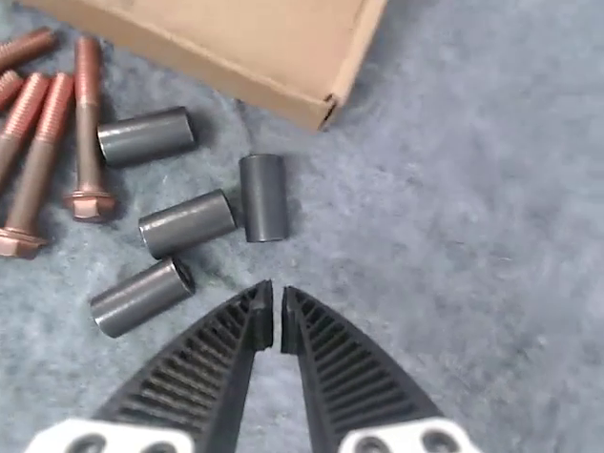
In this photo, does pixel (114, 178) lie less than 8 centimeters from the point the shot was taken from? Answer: no
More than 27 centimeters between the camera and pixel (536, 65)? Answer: no
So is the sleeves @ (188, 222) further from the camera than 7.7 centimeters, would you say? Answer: yes
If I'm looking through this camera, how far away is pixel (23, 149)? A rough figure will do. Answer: 18 centimeters
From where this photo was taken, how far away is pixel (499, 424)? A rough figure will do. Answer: 18 centimeters
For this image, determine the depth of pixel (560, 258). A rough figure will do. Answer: 19 centimeters
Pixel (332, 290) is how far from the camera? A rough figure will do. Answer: 18 centimeters
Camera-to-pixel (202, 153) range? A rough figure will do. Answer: 18 centimeters
